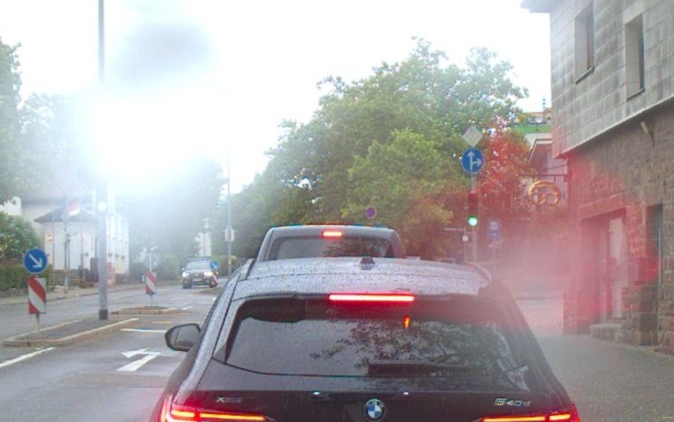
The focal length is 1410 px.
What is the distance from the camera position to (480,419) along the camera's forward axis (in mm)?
5295

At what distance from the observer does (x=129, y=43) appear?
32.1m

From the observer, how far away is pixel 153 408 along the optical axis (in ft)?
17.5

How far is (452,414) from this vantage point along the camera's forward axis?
5.23m

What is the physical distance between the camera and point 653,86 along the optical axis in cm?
2025

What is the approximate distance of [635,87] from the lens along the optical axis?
21.5 metres

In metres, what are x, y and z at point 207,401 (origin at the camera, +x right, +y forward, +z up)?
(-0.48, 5.29, -0.68)

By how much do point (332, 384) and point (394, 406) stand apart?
0.25m

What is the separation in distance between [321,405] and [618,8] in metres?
17.8

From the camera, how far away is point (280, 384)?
17.5ft

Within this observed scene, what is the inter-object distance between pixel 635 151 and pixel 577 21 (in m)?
3.79

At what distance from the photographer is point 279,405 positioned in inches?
209

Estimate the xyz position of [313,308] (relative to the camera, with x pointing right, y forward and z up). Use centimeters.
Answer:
(-9, 531, -35)

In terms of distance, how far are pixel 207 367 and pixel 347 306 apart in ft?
1.88

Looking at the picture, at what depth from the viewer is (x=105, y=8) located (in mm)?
32357

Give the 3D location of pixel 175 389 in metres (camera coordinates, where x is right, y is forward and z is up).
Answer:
(-0.61, 5.32, -0.64)
